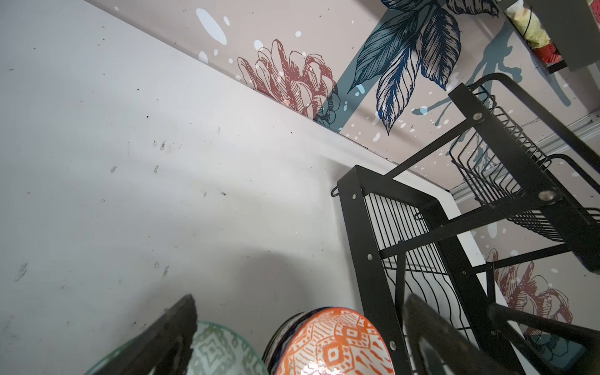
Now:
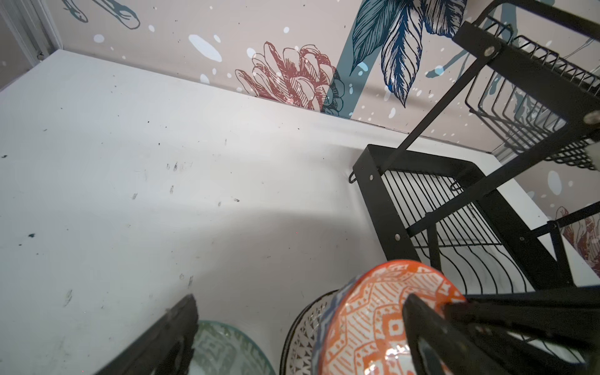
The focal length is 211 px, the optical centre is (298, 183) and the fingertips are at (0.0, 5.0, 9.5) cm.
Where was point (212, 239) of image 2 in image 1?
[193, 230]
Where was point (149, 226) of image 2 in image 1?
[127, 205]
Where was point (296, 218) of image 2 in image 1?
[279, 222]
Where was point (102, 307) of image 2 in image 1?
[62, 288]
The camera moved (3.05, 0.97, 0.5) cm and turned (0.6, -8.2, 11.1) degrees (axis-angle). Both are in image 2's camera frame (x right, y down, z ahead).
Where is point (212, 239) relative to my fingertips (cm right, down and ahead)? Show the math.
Same point in image 1: (193, 230)
Lens distortion: small
Corrected for the turn = (193, 230) rotated by (-0.6, 8.2, -11.1) degrees = (238, 245)
Parallax in x = 238 - 212 = 26 px
Pixels from centre = 238 - 298 = -60 px
Depth = (focal length · move right - pixels from centre · move ahead) / parallax = (211 · 3.05 - (-60) · 0.5) / 26 = (643.55 - (-30)) / 26 = 673.55 / 26 = 25.9 cm
Right of the camera ≈ -10.6 cm
Down from the camera ≈ 6.5 cm
From the fingertips = (right, down, depth) - fingertips = (-10.6, 6.5, 25.9) - (0.0, 5.0, 9.5) = (-10.6, 1.5, 16.4) cm
Is that point where the fingertips would close? no
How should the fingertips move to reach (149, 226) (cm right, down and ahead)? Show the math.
Same point in image 1: (127, 205)
Lens distortion: small
Corrected for the turn = (127, 205) rotated by (-0.6, 8.2, -11.1) degrees = (178, 232)
Parallax in x = 178 - 149 = 29 px
Pixels from centre = 178 - 298 = -120 px
Depth = (focal length · move right - pixels from centre · move ahead) / parallax = (211 · 3.05 - (-120) · 0.5) / 29 = (643.55 - (-60)) / 29 = 703.55 / 29 = 24.3 cm
Right of the camera ≈ -17.2 cm
Down from the camera ≈ 4.6 cm
From the fingertips = (right, down, depth) - fingertips = (-17.2, 4.6, 24.3) - (0.0, 5.0, 9.5) = (-17.2, -0.4, 14.8) cm
Is that point where the fingertips would close? no
